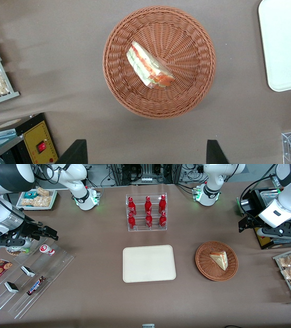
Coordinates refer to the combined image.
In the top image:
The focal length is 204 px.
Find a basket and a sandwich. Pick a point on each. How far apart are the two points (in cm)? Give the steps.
Basket: at (189, 43), depth ~ 55.7 cm
Sandwich: at (149, 66), depth ~ 47.6 cm
Difference in the image plane ~ 12.1 cm
Depth difference = 55.7 - 47.6 = 8.1 cm
Straight-line distance = sqrt(difference in the image plane**2 + depth difference**2) = sqrt(12.1**2 + 8.1**2) = 14.6 cm
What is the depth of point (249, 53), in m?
0.573
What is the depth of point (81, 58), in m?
0.584
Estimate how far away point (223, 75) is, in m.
0.584
